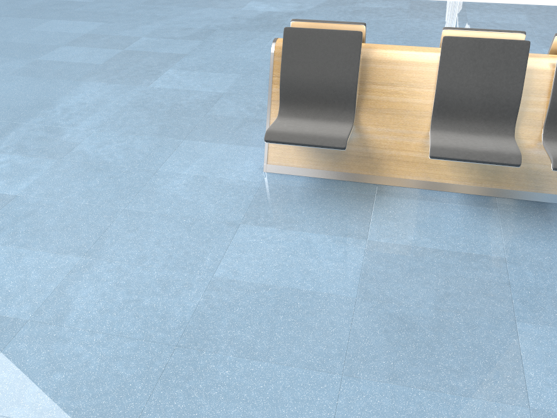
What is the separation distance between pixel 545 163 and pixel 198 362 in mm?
2392

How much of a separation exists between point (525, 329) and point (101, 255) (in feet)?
7.09

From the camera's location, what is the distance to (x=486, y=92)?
3302 mm

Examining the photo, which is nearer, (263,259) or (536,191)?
(263,259)

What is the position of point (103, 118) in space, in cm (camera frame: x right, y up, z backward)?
(-142, 73, -456)

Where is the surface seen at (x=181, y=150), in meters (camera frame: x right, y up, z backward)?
(-0.70, 0.43, -4.07)

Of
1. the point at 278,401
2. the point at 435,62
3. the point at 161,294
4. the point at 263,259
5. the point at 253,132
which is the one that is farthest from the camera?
the point at 253,132

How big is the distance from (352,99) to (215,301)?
1588 millimetres

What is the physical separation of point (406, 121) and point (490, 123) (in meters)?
0.50

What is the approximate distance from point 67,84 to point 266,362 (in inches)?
154

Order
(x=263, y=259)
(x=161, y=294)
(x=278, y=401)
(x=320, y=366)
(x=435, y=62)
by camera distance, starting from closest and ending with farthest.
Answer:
1. (x=278, y=401)
2. (x=320, y=366)
3. (x=161, y=294)
4. (x=263, y=259)
5. (x=435, y=62)

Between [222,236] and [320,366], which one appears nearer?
[320,366]

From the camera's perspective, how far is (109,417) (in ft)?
7.06

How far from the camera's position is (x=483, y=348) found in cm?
242

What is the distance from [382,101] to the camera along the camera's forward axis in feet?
11.5

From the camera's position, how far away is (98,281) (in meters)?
2.84

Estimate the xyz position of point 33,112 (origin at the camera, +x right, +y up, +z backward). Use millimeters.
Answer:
(-2041, 797, -4676)

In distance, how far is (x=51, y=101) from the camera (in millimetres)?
4883

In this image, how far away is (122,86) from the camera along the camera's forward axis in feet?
17.0

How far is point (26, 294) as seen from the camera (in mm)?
2759

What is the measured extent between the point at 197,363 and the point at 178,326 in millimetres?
250

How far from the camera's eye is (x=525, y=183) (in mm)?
3425

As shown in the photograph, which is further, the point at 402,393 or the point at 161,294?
the point at 161,294
